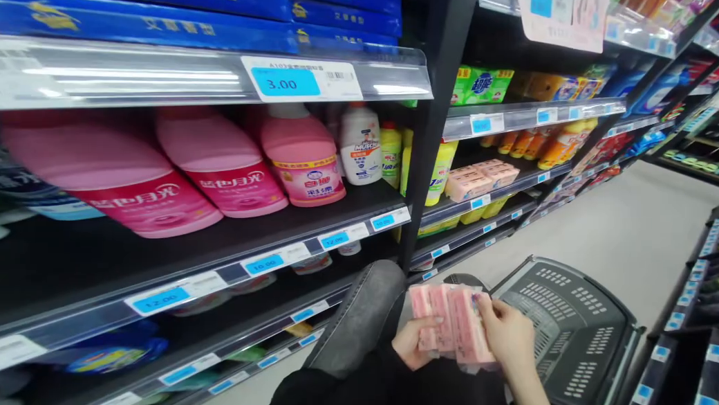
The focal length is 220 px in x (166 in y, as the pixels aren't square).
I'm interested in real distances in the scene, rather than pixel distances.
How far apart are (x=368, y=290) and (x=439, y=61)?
51.3 centimetres

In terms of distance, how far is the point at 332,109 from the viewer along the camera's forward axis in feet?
1.346

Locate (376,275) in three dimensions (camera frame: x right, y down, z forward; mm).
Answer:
(40, 215, 517)

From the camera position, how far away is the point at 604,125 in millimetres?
542

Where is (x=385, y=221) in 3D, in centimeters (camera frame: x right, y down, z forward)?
(5.0, 4.8, 43.5)

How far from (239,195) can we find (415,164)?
0.880ft

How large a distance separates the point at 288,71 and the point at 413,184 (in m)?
0.252

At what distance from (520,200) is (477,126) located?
866 mm

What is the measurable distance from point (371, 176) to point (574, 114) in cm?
50.8

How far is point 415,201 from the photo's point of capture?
1.348 ft

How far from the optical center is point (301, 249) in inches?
15.88

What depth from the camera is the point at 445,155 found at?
399mm

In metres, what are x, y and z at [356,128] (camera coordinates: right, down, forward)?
(-0.002, -0.163, 0.391)

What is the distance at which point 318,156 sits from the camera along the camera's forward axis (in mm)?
364

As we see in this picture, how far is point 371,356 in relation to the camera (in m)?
0.336

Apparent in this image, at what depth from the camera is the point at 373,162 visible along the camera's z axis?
0.465 meters

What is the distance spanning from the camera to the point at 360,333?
1.336ft

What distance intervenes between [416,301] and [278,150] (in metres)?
0.356
